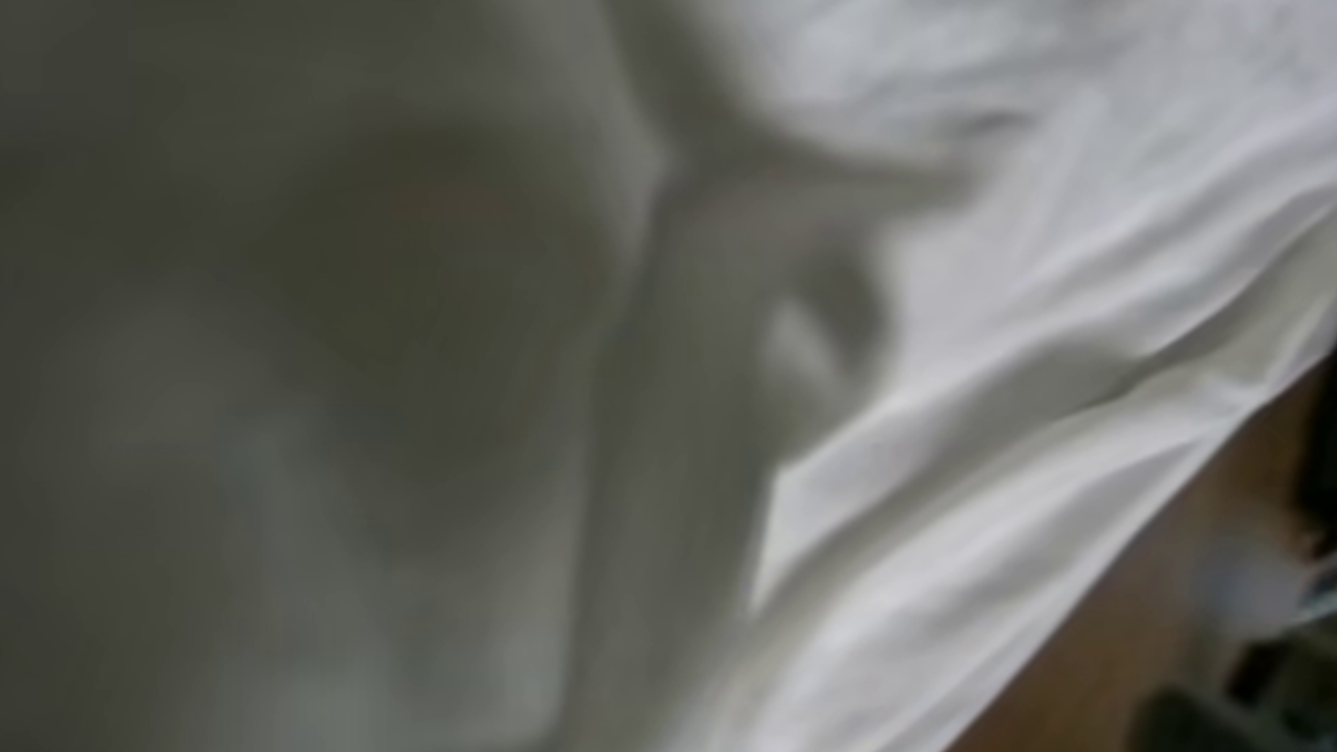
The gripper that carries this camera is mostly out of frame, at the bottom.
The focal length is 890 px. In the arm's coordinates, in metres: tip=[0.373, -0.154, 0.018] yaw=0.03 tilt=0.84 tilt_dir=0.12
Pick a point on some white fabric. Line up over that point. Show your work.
White fabric: at (581, 324)
Where the gripper would land: (556, 608)
Offset right in the image ≈ 0.007 m
Offset up in the image ≈ 0.037 m
Image right, in the arm's axes = (cos(yaw), sin(yaw)) = (cos(0.03), sin(0.03)) = (1.000, 0.030)
Image up, in the arm's axes = (-sin(yaw), cos(yaw)) = (-0.030, 1.000)
Move = offset right × image right + offset up × image up = 0.007 × (1.000, 0.030) + 0.037 × (-0.030, 1.000) = (0.006, 0.037) m
Target = tip + move = (0.373, -0.154) + (0.006, 0.037) = (0.379, -0.117) m
Distance to move = √(0.006² + 0.037²) = 0.037 m
Lined up to begin with (within 0.02 m)? 0.037 ≥ 0.02, so no
